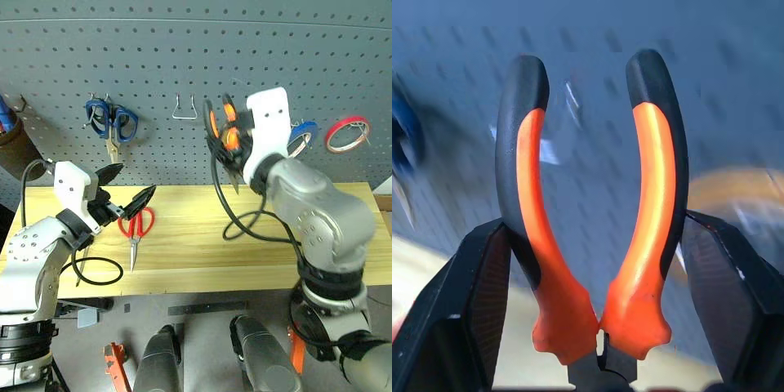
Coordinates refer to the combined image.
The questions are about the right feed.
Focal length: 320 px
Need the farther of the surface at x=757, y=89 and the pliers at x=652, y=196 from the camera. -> The surface at x=757, y=89.
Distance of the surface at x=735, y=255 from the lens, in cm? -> About 7.4 cm.
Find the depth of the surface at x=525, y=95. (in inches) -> About 3.4 in.
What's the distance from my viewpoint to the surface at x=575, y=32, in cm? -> About 16.7 cm.
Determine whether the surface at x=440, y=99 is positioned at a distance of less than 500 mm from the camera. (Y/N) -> Y.
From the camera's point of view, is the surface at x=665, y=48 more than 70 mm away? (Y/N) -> Y.
